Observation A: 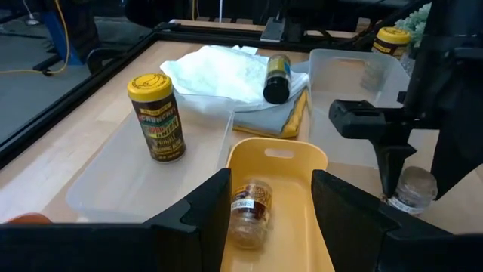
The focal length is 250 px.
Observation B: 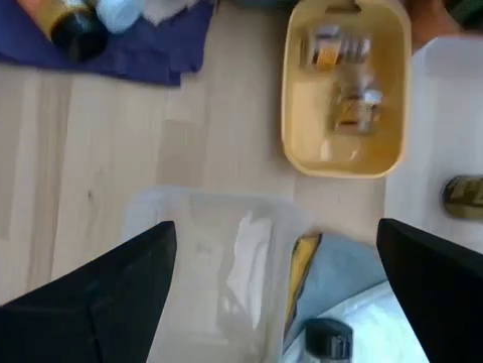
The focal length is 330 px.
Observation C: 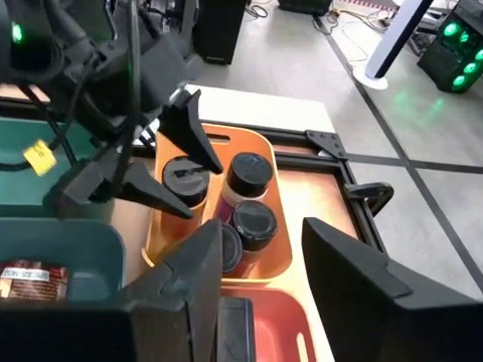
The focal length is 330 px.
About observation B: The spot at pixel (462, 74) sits 34.0 cm from the camera.
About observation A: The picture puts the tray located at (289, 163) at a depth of 29.6 cm.
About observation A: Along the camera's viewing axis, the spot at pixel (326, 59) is 43.5 cm out.
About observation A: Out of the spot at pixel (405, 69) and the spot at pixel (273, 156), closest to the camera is the spot at pixel (273, 156).
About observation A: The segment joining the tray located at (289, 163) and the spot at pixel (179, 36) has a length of 51.9 cm.
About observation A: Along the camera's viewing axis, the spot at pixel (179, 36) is 64.9 cm out.
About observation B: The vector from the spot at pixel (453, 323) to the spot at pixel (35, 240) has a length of 36.6 cm.
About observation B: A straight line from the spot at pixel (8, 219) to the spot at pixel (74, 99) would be 13.9 cm long.
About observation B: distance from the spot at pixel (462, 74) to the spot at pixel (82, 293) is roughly 40.5 cm
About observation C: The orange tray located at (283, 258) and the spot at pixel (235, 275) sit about 5.2 cm from each other.
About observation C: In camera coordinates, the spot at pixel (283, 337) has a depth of 32.8 cm.
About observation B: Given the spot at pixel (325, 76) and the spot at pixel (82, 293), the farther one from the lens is the spot at pixel (325, 76).
